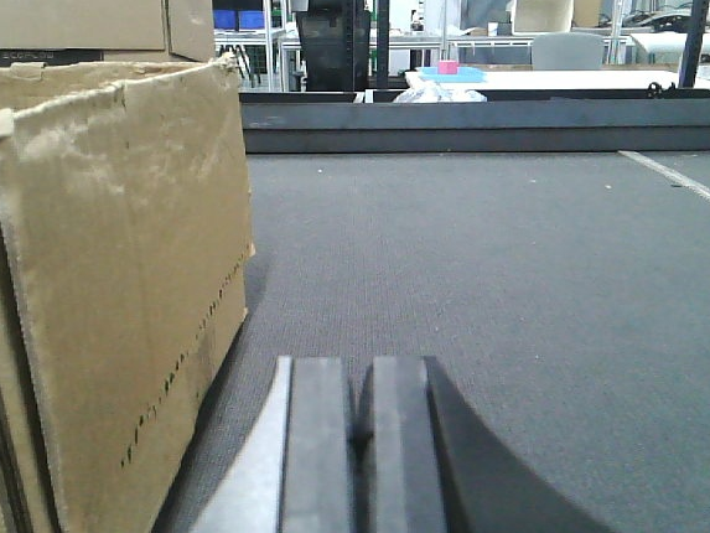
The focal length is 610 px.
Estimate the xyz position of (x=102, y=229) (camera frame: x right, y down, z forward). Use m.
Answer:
(-0.086, -0.012, 0.209)

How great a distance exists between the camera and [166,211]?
0.275 metres

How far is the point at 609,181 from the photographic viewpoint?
81.0 cm

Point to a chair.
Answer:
(326,32)

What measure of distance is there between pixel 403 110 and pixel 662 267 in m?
0.613

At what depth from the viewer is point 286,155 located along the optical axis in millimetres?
1097

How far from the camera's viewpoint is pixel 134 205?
23.8cm

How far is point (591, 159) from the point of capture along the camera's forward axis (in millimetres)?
922

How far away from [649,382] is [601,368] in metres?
0.029

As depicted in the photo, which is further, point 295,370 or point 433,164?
point 433,164

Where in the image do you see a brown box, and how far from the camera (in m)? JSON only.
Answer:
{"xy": [110, 306], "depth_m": 0.218}

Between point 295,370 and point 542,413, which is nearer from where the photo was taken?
point 295,370

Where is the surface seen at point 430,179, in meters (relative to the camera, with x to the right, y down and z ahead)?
(0.107, -0.124, 0.863)

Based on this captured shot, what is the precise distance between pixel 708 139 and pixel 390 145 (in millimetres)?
533

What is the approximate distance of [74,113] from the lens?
7.55 inches

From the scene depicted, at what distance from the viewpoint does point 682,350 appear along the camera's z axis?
1.403 ft

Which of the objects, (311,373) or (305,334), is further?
(305,334)

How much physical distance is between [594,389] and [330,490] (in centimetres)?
34.5

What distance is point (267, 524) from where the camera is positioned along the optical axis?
0.074 metres
